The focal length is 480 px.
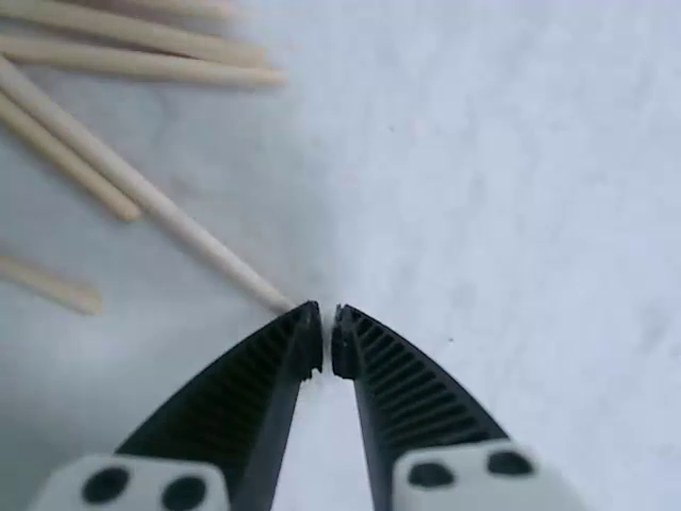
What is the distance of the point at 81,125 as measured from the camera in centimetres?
13.3

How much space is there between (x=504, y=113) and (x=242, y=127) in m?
0.081

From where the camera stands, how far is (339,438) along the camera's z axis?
16.8 centimetres

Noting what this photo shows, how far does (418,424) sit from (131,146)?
0.109 metres

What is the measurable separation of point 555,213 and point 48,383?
0.560ft

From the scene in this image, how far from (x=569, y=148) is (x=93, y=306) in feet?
0.514

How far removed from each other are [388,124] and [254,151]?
41 millimetres

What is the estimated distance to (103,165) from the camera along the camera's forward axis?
134mm

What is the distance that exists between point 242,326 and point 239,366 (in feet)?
0.146

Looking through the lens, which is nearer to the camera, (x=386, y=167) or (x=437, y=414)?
(x=437, y=414)

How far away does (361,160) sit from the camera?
0.482 feet

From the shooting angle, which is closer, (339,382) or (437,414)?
(437,414)

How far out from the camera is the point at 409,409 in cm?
9.5

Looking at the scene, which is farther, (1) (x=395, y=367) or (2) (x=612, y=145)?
(2) (x=612, y=145)

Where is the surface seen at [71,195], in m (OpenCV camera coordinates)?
(-0.080, -0.017, 0.138)

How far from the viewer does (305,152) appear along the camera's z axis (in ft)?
0.473

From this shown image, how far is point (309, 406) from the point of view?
165 mm

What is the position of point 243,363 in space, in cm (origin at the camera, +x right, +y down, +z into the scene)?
(-2.5, 2.4, 10.9)

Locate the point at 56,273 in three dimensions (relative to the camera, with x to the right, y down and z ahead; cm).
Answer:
(-8.6, 0.5, 14.1)

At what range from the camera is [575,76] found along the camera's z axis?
5.94 inches

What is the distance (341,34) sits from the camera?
13.9cm
